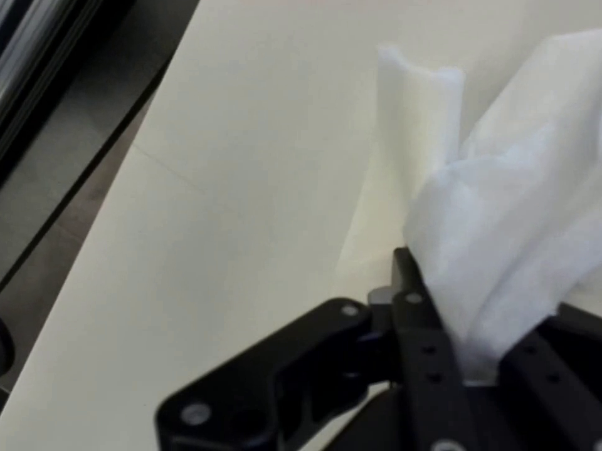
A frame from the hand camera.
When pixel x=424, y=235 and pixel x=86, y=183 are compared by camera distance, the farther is pixel x=86, y=183.
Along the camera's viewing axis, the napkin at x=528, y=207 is 12.3 centimetres out.
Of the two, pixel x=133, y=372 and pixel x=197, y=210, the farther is pixel x=133, y=372.
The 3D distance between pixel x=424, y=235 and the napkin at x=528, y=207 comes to 3.0 centimetres.
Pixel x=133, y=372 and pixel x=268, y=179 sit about 16.1 centimetres from each other.
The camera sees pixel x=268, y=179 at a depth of 22.9 centimetres.
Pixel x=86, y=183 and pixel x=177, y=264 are 17.2 centimetres apart.
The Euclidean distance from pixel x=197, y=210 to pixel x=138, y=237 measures 4.1 centimetres.
